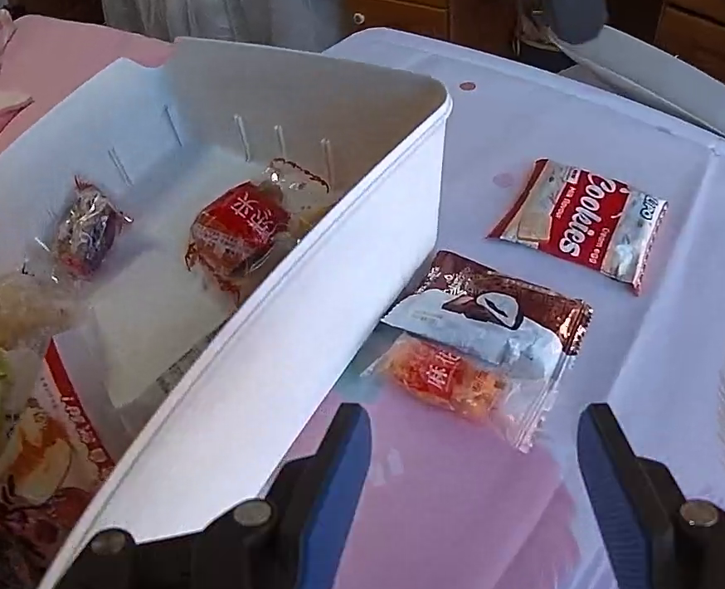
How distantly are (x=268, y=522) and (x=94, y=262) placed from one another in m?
0.260

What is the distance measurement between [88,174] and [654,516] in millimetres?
357

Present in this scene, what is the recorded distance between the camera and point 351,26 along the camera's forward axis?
129.5 cm

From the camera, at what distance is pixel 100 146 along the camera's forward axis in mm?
307

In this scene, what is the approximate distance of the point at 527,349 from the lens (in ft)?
0.651

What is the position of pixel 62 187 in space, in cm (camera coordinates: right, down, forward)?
(-20.6, -6.7, 29.4)

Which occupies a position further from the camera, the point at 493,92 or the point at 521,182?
the point at 493,92

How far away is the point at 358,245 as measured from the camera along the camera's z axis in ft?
0.586

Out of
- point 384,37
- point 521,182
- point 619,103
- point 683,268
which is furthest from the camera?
point 384,37

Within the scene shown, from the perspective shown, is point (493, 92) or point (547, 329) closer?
point (547, 329)

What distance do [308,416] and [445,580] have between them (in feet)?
0.274

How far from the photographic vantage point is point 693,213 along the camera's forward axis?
0.814ft

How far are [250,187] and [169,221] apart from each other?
0.082 meters

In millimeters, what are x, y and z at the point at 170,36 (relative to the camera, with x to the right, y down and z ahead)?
(-751, -916, 1601)

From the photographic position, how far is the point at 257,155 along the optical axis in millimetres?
322

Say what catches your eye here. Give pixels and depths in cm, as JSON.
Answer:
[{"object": "brown packet", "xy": [495, 325], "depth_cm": 20.6}, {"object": "red candy", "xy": [240, 226], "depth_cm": 24.9}, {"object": "small orange packet", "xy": [455, 388], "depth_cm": 19.4}, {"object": "white bin", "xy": [304, 292], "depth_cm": 16.1}, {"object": "wooden desk", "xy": [707, 43], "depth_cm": 69.6}]

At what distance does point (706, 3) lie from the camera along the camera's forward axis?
2.112 ft

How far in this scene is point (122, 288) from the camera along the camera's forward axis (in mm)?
280
